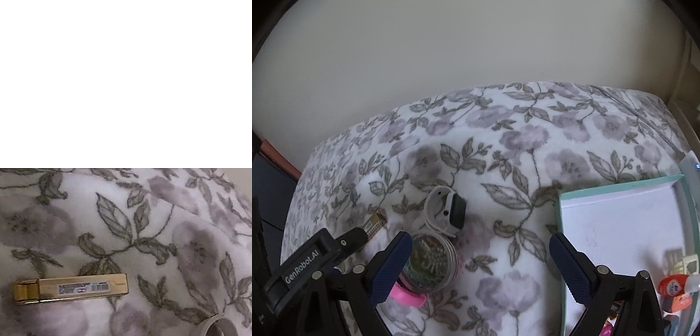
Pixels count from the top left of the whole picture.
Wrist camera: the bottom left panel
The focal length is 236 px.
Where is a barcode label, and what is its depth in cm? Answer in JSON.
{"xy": [71, 288], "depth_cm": 16.0}
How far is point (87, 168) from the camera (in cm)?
22.6
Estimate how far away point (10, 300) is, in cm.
16.5
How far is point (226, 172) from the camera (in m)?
0.304
